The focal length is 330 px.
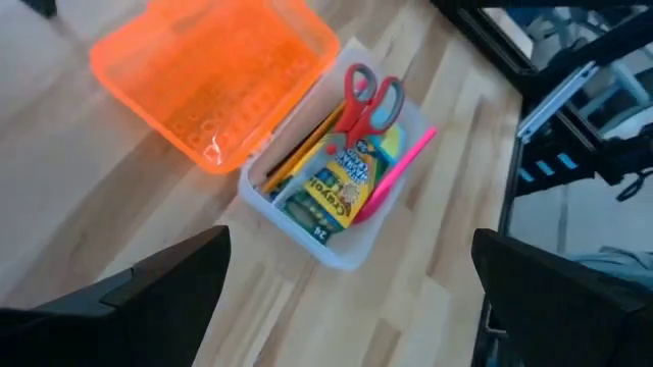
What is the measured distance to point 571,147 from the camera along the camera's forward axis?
0.649 m

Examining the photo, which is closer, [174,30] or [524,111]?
[174,30]

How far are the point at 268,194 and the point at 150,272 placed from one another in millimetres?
233

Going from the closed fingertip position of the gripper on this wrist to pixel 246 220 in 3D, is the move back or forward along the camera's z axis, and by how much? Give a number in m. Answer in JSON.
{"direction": "forward", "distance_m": 0.184}

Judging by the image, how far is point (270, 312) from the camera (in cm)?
28.0

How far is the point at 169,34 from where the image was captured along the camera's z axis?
1.016 feet

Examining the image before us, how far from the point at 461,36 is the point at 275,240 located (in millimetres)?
497

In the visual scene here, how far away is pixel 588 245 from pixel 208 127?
113.47 inches

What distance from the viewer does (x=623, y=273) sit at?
1.175 meters

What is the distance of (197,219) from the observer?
27.4 centimetres

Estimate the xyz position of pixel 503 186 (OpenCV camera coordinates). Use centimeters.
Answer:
(26.6, -0.1, 50.1)

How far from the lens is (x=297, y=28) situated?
38.8 cm

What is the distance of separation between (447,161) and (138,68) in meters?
0.376

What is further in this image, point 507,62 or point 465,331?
point 507,62

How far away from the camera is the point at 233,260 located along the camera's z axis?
0.278 meters

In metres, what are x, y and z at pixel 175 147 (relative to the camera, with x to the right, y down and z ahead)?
(-0.131, -0.034, 0.282)

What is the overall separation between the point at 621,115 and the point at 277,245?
2.051 m

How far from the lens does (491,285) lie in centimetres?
9.7

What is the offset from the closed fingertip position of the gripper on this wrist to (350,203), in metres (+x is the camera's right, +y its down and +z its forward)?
(0.011, -0.003, 0.205)

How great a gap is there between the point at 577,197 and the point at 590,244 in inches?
14.05

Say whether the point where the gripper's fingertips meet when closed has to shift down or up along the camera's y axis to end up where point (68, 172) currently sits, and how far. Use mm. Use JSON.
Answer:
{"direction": "up", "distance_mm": 30}

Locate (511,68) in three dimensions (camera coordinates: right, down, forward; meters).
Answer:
(0.327, -0.214, 0.589)

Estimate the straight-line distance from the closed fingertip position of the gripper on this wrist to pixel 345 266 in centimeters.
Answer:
19.0

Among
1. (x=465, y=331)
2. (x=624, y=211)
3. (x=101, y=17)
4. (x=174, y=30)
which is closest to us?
(x=101, y=17)

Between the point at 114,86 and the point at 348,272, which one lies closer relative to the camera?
the point at 114,86

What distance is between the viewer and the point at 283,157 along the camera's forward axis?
1.055ft

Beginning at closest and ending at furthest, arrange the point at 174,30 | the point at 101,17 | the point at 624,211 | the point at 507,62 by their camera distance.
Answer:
the point at 101,17, the point at 174,30, the point at 507,62, the point at 624,211
